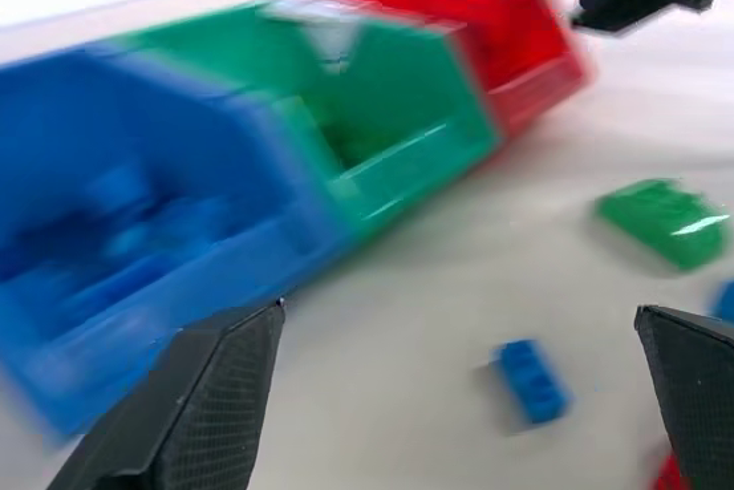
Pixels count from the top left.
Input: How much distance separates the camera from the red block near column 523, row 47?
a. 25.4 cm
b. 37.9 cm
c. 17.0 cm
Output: b
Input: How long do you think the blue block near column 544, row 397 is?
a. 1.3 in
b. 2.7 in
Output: a
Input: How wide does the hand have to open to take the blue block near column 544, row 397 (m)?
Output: 0.016 m
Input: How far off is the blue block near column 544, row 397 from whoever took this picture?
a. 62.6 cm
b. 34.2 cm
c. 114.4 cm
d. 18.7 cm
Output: d
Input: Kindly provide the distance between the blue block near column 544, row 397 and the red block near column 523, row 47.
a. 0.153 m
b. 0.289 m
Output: b
